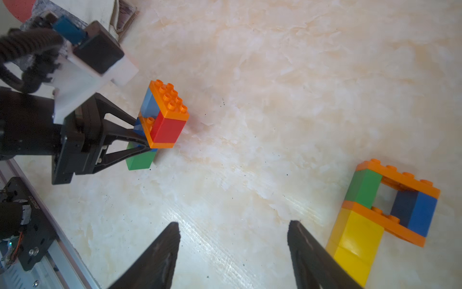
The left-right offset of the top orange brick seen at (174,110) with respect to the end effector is 0.072 m to the left.
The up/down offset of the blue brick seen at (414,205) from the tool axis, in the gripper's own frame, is 0.046 m down.
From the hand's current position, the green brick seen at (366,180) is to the right.
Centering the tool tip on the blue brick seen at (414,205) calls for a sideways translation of 0.191 m to the right.
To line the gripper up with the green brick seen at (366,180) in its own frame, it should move 0.154 m to the right and 0.035 m down.
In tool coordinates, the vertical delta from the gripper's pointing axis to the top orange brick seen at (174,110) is 0.029 m up.
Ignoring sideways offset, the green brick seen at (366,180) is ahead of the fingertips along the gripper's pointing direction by 0.086 m.
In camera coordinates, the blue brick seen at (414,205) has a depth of 0.170 m.
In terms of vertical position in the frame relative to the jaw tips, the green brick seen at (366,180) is further up.
